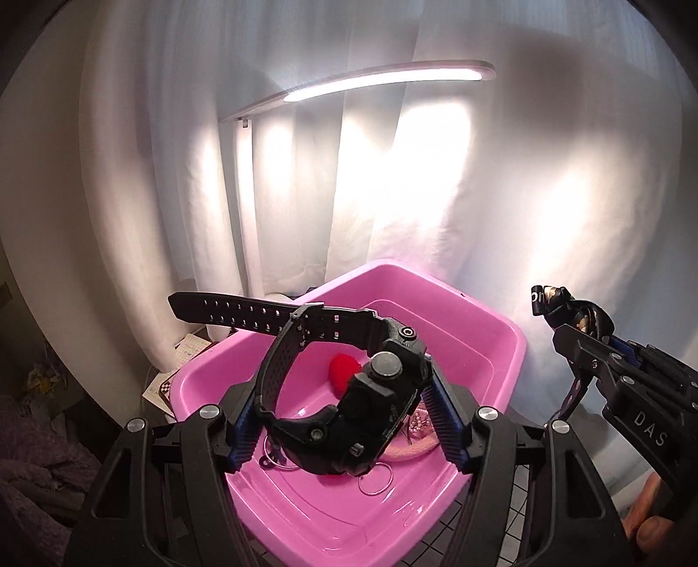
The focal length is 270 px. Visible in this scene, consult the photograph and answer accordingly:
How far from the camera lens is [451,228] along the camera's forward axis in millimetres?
320

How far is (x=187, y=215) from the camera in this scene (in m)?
0.33

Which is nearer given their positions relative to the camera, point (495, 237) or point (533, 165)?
point (533, 165)

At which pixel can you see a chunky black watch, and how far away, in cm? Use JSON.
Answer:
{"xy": [371, 392], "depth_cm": 7.3}

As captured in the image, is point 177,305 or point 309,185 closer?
point 177,305

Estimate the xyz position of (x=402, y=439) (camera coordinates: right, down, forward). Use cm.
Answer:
(7.9, 22.2, 35.4)

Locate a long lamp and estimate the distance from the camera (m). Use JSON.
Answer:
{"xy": [384, 80], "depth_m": 0.198}

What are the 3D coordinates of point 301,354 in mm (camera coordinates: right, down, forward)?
(-65, 85, 351)

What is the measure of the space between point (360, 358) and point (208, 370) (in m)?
0.28

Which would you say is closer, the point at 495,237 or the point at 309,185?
the point at 495,237

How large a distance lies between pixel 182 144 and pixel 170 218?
5.14 inches

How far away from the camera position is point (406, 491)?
11.37 inches

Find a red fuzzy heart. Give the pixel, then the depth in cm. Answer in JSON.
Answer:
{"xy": [343, 369], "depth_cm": 40.6}

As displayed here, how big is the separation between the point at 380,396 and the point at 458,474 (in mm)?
160

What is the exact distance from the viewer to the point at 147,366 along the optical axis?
437 mm

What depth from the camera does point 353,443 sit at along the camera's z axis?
71mm

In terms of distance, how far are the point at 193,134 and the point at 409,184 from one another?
30.6 cm

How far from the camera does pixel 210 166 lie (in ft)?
1.04

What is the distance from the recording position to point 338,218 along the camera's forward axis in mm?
444

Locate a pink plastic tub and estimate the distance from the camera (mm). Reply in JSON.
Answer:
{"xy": [493, 349], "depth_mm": 325}

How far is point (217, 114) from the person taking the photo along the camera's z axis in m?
0.29

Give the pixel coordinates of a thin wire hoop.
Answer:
[374, 479]
